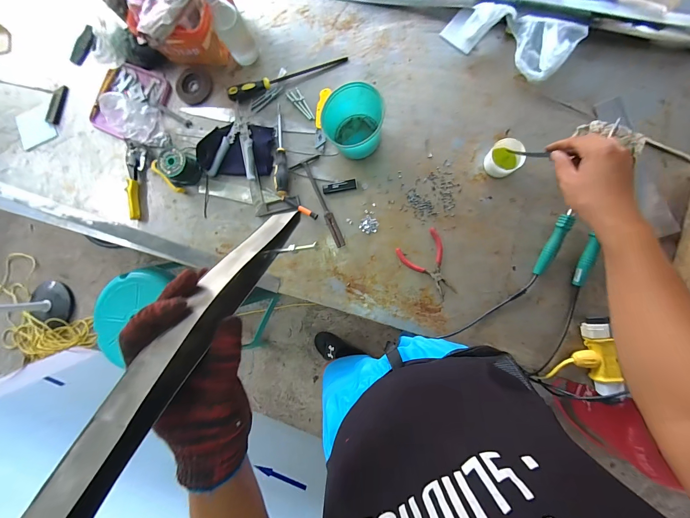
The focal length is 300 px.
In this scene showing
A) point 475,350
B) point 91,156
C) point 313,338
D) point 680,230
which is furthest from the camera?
point 313,338

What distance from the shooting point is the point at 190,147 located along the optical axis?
0.76 metres

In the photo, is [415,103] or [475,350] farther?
[415,103]

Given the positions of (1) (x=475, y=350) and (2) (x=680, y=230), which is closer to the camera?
(1) (x=475, y=350)

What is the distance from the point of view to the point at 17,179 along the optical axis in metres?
0.83

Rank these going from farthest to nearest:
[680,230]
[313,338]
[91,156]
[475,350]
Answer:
1. [313,338]
2. [91,156]
3. [680,230]
4. [475,350]

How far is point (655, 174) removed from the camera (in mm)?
605

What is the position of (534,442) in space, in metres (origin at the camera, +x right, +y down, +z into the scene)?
(0.161, 0.157, 0.253)

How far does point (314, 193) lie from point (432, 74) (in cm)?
38.0

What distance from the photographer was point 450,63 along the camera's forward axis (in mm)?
669

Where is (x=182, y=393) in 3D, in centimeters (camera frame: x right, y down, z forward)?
(-11.6, 9.6, 21.3)

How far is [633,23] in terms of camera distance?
62.5 cm

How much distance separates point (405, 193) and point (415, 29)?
38.7cm

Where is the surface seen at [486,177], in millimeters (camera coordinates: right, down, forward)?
(310, -179, 651)

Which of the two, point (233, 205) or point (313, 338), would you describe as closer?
point (233, 205)

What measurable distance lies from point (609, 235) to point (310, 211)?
0.53 m

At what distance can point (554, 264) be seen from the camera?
616 millimetres

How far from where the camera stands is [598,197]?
1.220 ft

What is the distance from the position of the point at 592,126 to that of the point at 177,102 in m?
0.95

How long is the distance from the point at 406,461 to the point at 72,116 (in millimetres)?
1123

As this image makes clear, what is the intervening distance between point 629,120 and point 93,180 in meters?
1.28

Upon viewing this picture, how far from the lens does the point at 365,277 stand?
68.1 cm

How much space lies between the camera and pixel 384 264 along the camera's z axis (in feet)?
2.23
